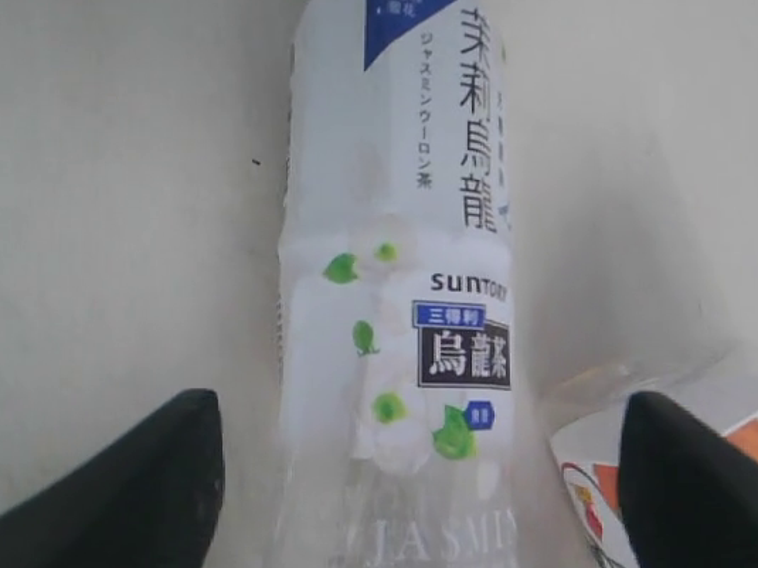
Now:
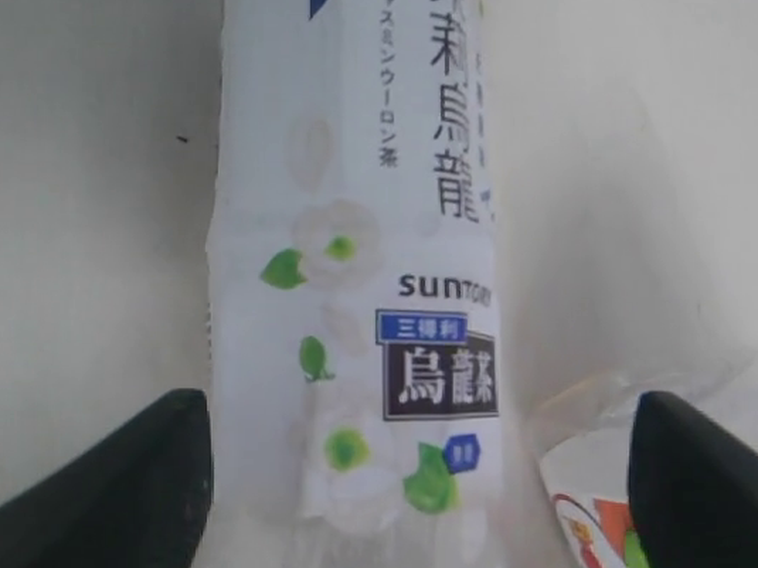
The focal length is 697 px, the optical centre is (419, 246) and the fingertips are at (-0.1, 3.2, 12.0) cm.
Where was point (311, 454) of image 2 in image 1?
[361, 410]
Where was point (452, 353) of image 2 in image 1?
[472, 336]
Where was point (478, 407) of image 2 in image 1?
[493, 380]
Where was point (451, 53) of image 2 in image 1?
[476, 95]
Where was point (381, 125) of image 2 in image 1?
[419, 154]
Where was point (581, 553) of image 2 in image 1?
[585, 513]
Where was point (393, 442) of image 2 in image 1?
[424, 403]
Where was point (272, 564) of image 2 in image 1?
[332, 492]
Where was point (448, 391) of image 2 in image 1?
[468, 366]
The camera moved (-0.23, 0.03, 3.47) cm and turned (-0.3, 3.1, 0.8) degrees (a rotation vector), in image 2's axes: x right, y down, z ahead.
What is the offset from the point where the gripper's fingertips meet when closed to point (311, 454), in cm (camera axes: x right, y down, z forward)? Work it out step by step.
Same point in image 1: (361, 410)
Lens distortion: small
Without the rotation = (361, 410) rotated by (0.3, -3.1, -0.8) degrees = (325, 408)
Shift in y = 408 − 454 = -46 px
Pixels from centre = 408 − 246 = 162 px
Depth = (focal length × move down − pixels from centre × move ahead) ÷ shift = (697 × 0.03 − 162 × 3.47) ÷ (-46) = (20.91 − 562.14) ÷ (-46) = -541.23 ÷ (-46) = 11.8 cm
Right of the camera = (x − centre x) × depth ÷ focal length = (311 − 419) × 11.8 ÷ 697 = -1.8 cm
Down from the camera = (y − centre y) × depth ÷ focal length = (454 − 246) × 11.8 ÷ 697 = 3.5 cm
Offset = (right, down, depth) − fingertips = (-1.8, 3.5, 11.8) − (-0.1, 3.2, 12.0) = (-1.7, 0.3, -0.2) cm
If I closed now, would that point be between the fingertips? yes
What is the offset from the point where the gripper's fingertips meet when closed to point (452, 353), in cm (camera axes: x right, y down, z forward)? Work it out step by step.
Same point in image 1: (472, 336)
Lens distortion: small
Without the rotation = (472, 336) rotated by (0.3, -3.1, -0.8) degrees = (435, 332)
Shift in y = 332 − 353 = -21 px
Pixels from centre = 332 − 246 = 86 px
Depth = (focal length × move down − pixels from centre × move ahead) ÷ shift = (697 × 0.03 − 86 × 3.47) ÷ (-21) = (20.91 − 298.42) ÷ (-21) = -277.51 ÷ (-21) = 13.2 cm
Right of the camera = (x − centre x) × depth ÷ focal length = (452 − 419) × 13.2 ÷ 697 = 0.6 cm
Down from the camera = (y − centre y) × depth ÷ focal length = (353 − 246) × 13.2 ÷ 697 = 2.0 cm
Offset = (right, down, depth) − fingertips = (0.6, 2.0, 13.2) − (-0.1, 3.2, 12.0) = (0.7, -1.2, 1.2) cm
If I closed now, would that point be between the fingertips? no
